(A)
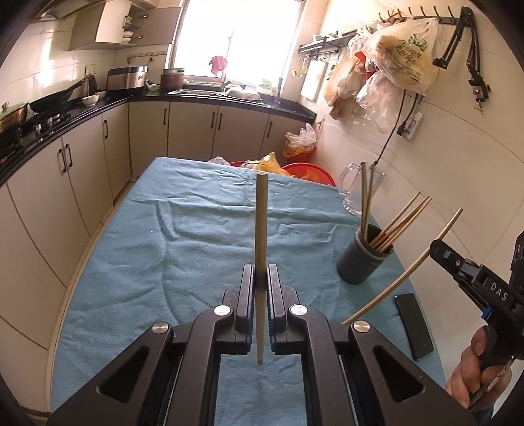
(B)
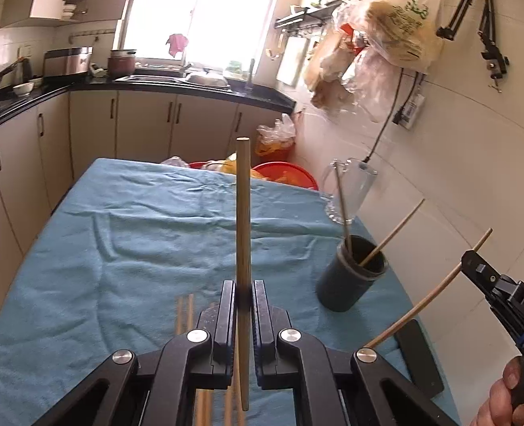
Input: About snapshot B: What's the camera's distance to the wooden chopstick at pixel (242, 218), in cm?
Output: 11.1 cm
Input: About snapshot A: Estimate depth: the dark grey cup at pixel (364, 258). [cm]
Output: 31.8 cm
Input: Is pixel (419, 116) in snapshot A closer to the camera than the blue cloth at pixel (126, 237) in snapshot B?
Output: Nope
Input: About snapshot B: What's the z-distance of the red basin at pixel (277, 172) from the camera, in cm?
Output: 105.6 cm
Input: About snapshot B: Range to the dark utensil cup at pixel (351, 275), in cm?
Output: 31.5 cm
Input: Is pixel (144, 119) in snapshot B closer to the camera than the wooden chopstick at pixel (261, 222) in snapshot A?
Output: Nope
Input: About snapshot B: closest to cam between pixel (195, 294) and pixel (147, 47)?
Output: Pixel (195, 294)
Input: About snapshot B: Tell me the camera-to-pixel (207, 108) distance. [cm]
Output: 132.8 cm
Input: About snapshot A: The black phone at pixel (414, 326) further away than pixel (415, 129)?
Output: Nope
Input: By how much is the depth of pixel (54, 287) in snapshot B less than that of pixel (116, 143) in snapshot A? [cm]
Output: 88.3 cm
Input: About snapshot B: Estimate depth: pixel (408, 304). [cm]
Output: 41.4 cm
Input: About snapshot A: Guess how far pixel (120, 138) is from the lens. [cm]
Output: 113.8 cm
